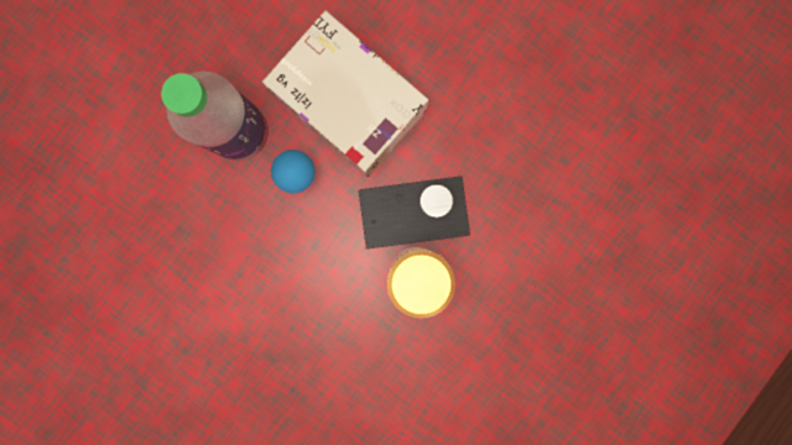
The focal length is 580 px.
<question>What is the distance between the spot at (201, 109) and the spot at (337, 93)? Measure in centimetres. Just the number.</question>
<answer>13.4</answer>
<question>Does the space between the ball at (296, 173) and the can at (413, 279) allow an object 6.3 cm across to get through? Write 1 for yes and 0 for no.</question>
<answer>1</answer>
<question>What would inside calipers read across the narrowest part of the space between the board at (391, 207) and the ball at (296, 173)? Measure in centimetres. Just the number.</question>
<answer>4.4</answer>
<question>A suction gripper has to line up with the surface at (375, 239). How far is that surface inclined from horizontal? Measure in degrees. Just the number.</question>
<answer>0</answer>
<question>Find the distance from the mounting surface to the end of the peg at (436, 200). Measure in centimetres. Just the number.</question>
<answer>2.9</answer>
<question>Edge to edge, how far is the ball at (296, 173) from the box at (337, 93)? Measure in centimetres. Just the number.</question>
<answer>2.3</answer>
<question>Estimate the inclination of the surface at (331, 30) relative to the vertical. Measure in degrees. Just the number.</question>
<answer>90</answer>
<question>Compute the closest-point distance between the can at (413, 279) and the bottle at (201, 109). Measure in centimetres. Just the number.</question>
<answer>17.3</answer>
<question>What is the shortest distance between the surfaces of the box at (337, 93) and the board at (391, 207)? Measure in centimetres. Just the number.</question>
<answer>1.1</answer>
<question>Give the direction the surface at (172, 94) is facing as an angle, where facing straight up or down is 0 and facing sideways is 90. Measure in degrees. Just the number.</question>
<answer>0</answer>
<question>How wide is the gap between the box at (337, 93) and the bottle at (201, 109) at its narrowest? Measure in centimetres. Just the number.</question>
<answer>2.1</answer>
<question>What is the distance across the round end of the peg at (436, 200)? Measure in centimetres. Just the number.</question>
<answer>3.0</answer>
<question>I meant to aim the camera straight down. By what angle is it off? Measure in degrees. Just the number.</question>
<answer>1</answer>
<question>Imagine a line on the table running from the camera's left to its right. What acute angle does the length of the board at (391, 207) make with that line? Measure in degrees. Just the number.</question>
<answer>8</answer>
